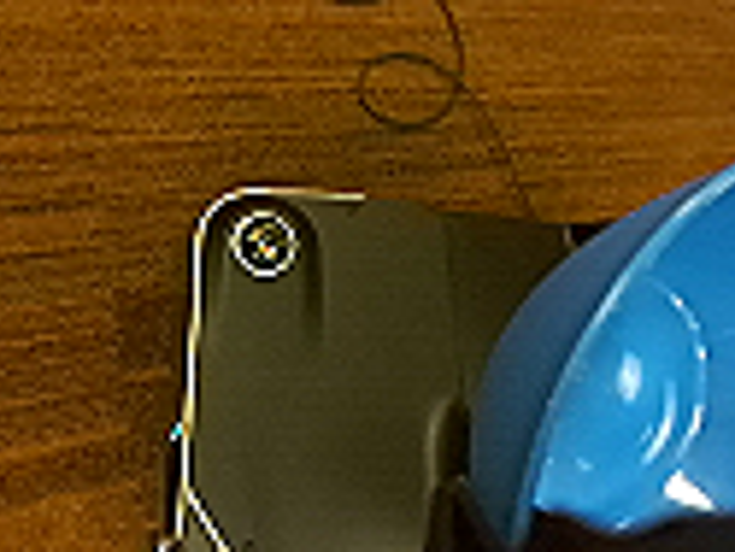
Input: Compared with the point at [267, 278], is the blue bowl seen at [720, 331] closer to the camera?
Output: yep
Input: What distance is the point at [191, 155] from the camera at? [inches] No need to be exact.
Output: 29 in
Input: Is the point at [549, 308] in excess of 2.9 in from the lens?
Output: yep
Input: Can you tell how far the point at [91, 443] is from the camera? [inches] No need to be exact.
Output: 25 in
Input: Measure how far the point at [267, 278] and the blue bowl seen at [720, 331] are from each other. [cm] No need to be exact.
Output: 36 cm
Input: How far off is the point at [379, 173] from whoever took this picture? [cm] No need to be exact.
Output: 82 cm
